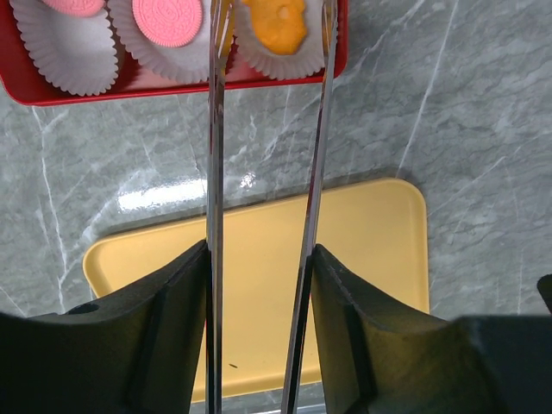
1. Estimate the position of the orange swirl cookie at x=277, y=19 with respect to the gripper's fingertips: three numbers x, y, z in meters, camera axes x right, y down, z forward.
(0.008, -0.141, 0.069)
